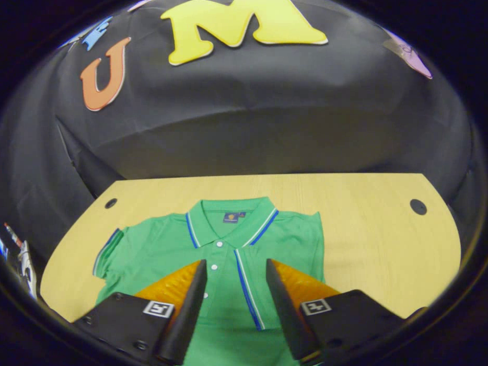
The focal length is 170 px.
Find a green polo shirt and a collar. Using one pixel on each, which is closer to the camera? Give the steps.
Green polo shirt: at (234, 233), depth ~ 27.0 cm
Collar: at (259, 207), depth ~ 31.2 cm
Depths: 27.0 < 31.2
Closer to the camera: green polo shirt
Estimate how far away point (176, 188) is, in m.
0.436
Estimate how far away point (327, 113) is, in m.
0.266
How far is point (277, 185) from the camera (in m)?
0.371
